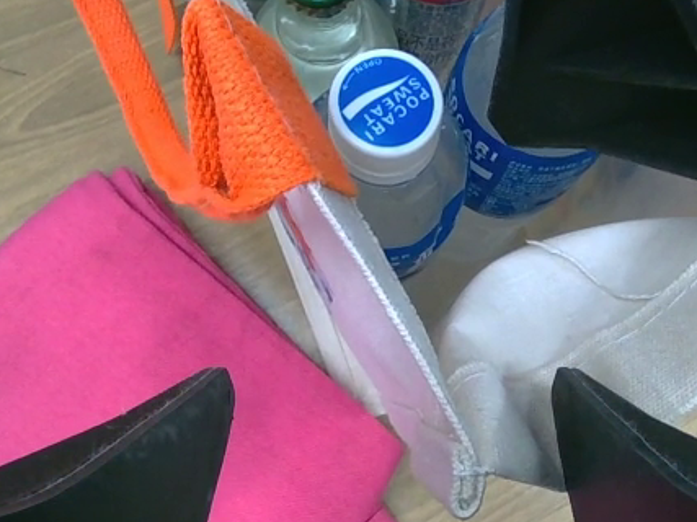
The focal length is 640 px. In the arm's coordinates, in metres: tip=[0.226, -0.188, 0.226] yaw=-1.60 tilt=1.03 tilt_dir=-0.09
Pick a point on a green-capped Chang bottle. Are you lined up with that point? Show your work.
Green-capped Chang bottle: pixel (320, 17)
Spot straight below the gripper: (390, 383)
Offset right in the picture ~ -0.022 m
Offset up in the picture ~ 0.122 m
Picture right, in the arm's axes = (cos(yaw), sin(yaw)) = (cos(-1.60), sin(-1.60)) = (-0.029, -1.000)
Picture up, in the arm's axes = (-sin(yaw), cos(yaw)) = (1.000, -0.029)
Move = offset right * picture right + offset up * picture up = -0.022 * (-0.029, -1.000) + 0.122 * (1.000, -0.029) = (0.123, 0.018) m
Target = tip + move = (0.226, -0.188) + (0.123, 0.018) = (0.349, -0.170) m
Length of the move = sqrt(0.123**2 + 0.018**2) = 0.124 m
Lined up (within 0.02 m)? 0.124 >= 0.02, so no
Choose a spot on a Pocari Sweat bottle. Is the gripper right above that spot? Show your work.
Pocari Sweat bottle: pixel (392, 131)
Spot straight below the gripper: (390, 383)
Offset right in the picture ~ 0.000 m
Offset up in the picture ~ 0.063 m
Picture right, in the arm's axes = (cos(yaw), sin(yaw)) = (cos(-1.60), sin(-1.60)) = (-0.029, -1.000)
Picture up, in the arm's axes = (-sin(yaw), cos(yaw)) = (1.000, -0.029)
Move = offset right * picture right + offset up * picture up = 0.000 * (-0.029, -1.000) + 0.063 * (1.000, -0.029) = (0.063, -0.002) m
Target = tip + move = (0.226, -0.188) + (0.063, -0.002) = (0.289, -0.190) m
Length of the move = sqrt(0.063**2 + (-0.002)**2) = 0.063 m
Lined up (within 0.02 m)? 0.063 >= 0.02, so no
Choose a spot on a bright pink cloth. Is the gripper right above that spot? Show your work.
Bright pink cloth: pixel (98, 304)
Spot straight below the gripper: (390, 383)
Offset right in the picture ~ -0.134 m
Offset up in the picture ~ 0.043 m
Picture right, in the arm's axes = (cos(yaw), sin(yaw)) = (cos(-1.60), sin(-1.60)) = (-0.029, -1.000)
Picture up, in the arm's axes = (-sin(yaw), cos(yaw)) = (1.000, -0.029)
Move = offset right * picture right + offset up * picture up = -0.134 * (-0.029, -1.000) + 0.043 * (1.000, -0.029) = (0.047, 0.133) m
Target = tip + move = (0.226, -0.188) + (0.047, 0.133) = (0.273, -0.055) m
Length of the move = sqrt(0.047**2 + 0.133**2) = 0.141 m
Lined up (within 0.02 m)? 0.141 >= 0.02, so no
